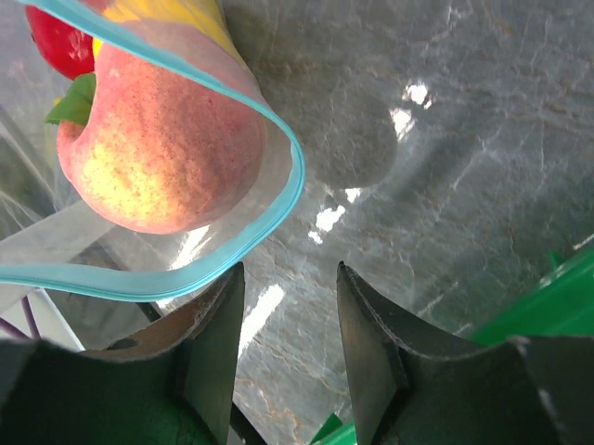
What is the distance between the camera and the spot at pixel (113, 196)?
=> Approximately 4.6 inches
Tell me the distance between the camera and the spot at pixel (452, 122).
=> Approximately 6.5 inches
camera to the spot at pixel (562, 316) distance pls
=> Approximately 4.0 inches
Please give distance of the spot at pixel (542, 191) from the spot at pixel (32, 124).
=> Approximately 17.3 inches
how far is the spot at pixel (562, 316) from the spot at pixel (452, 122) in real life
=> Approximately 3.7 inches
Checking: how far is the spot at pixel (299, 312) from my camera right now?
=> Approximately 9.0 inches
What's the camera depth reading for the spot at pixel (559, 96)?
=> Approximately 5.6 inches
